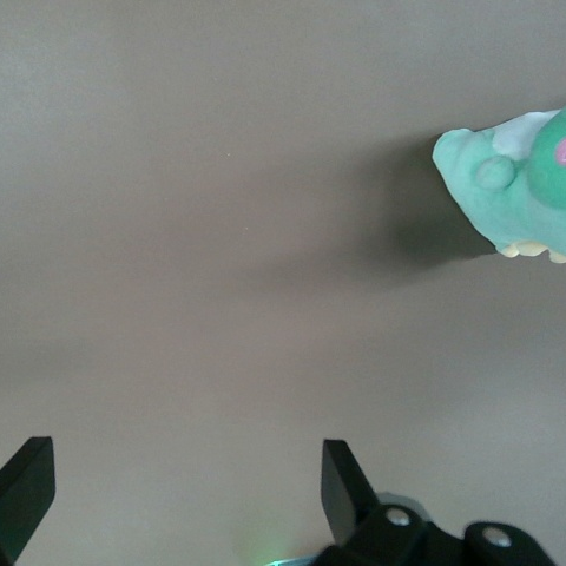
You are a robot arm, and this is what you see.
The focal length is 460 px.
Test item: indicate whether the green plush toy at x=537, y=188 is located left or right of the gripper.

right

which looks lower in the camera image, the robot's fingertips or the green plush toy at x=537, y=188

the robot's fingertips

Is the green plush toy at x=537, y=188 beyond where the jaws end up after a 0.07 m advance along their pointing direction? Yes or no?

yes

